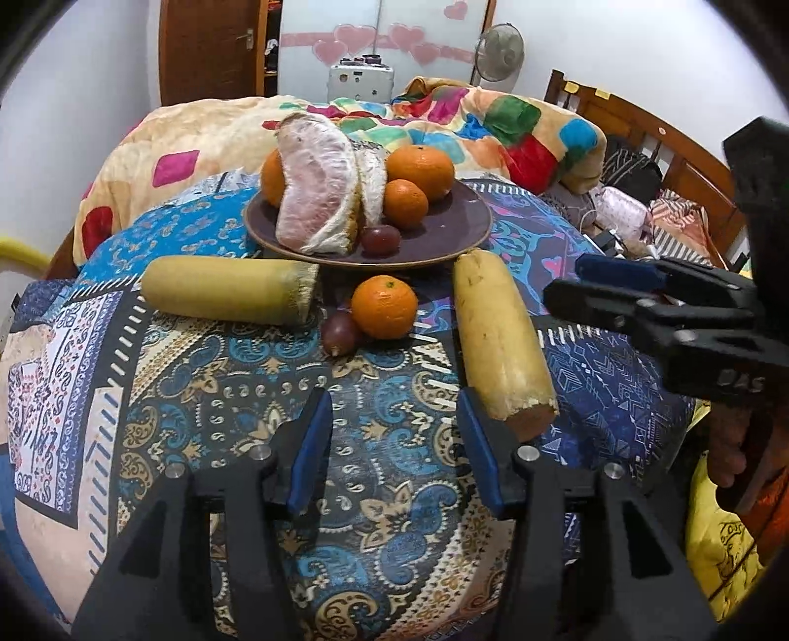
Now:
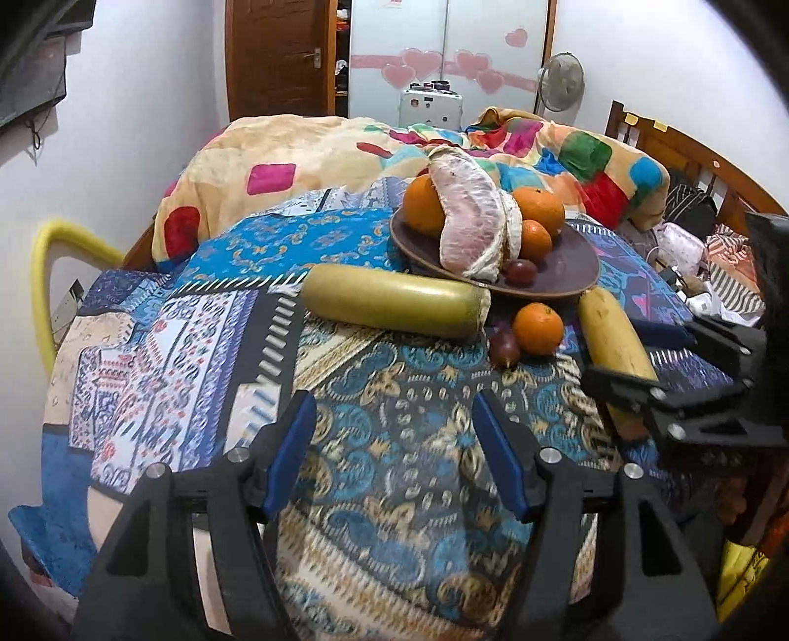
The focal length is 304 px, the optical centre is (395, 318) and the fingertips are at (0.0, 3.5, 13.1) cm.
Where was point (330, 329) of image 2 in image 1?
[170, 324]
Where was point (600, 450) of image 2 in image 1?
[462, 462]
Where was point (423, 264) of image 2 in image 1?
[263, 243]
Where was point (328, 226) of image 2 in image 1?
[198, 213]
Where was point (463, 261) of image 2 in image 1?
[301, 234]
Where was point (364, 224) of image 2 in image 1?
[232, 206]
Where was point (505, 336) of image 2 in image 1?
[335, 318]
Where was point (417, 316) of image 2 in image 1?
[236, 303]
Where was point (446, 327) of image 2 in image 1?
[266, 312]
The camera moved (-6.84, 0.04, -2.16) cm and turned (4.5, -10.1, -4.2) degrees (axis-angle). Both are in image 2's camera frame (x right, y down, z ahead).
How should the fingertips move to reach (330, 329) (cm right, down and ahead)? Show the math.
Match in image 1: (170, 324)
Lens distortion: too large to triangulate
Estimated depth ≈ 19.1 cm
Right of the camera = (x − centre x) × depth ÷ focal length = (330 − 395) × 19.1 ÷ 304 = -4.1 cm
Down from the camera = (y − centre y) × depth ÷ focal length = (329 − 318) × 19.1 ÷ 304 = 0.7 cm
Offset = (right, down, depth) − fingertips = (-4.1, 0.7, 19.1) − (0.0, 3.5, 13.1) = (-4.1, -2.8, 6.0) cm
If I closed now, would that point be between the fingertips? no
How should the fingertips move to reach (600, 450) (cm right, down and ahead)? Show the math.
Match in image 1: (462, 462)
Lens distortion: too large to triangulate
Estimated depth ≈ 12.5 cm
Right of the camera ≈ 11.1 cm
Down from the camera ≈ 7.2 cm
Offset = (right, down, depth) − fingertips = (11.1, 7.2, 12.5) − (0.0, 3.5, 13.1) = (11.1, 3.7, -0.6) cm
If I closed now, would that point be between the fingertips? no
